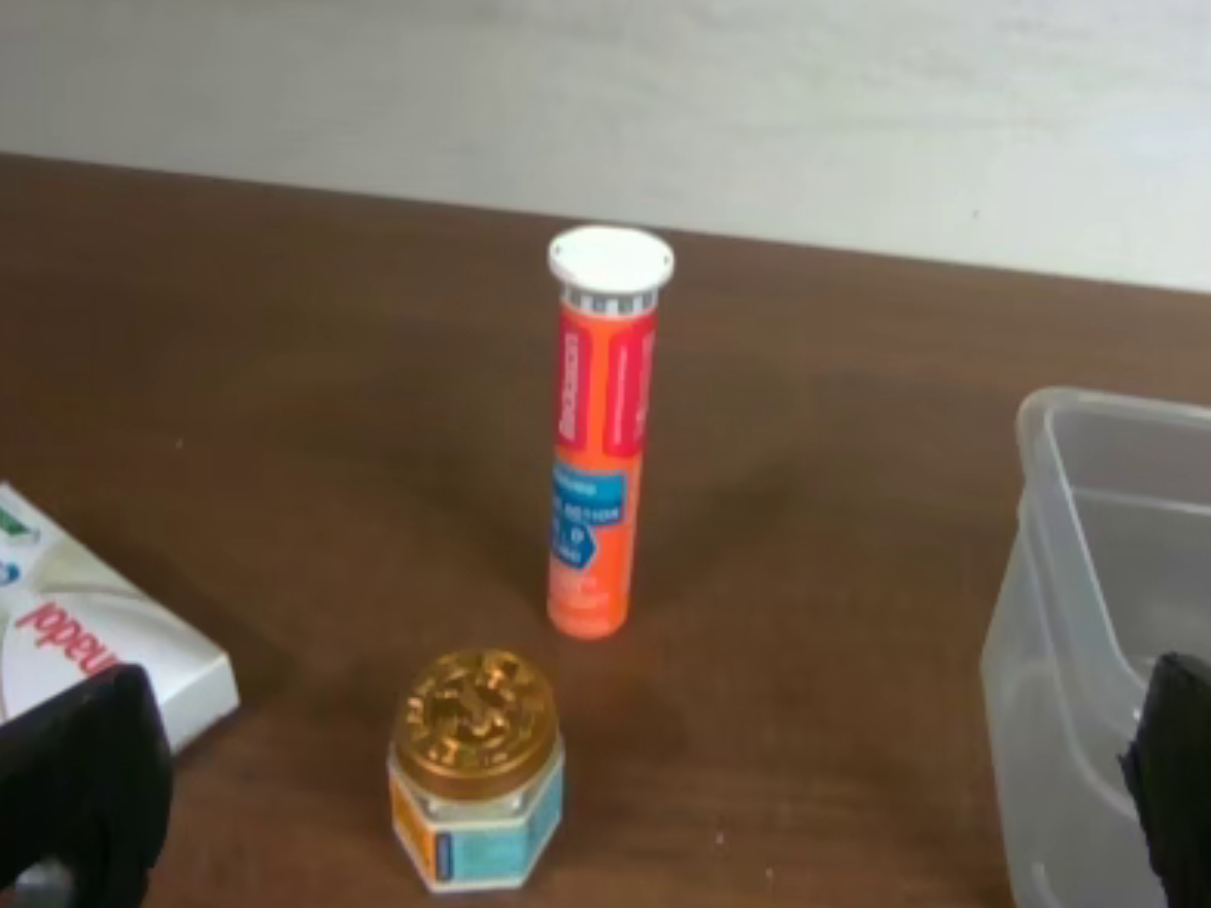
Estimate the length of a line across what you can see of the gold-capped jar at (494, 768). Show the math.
True size ≈ 4.1 cm
Endpoints: (391, 775), (560, 765)
Size in the image = sqrt((560 - 391)^2 + (775 - 765)^2) = 169 px
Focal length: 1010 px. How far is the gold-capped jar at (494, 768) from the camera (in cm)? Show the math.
Distance from the camera = focal length * true size / size in the image = 1010 * 4.1 / 169 = 24.5 cm
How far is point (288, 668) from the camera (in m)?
0.313
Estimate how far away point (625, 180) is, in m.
0.625
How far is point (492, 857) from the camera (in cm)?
24.7
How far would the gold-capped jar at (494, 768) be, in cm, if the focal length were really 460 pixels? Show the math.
Distance from the camera = focal length * true size / size in the image = 460 * 4.1 / 169 = 11.2 cm
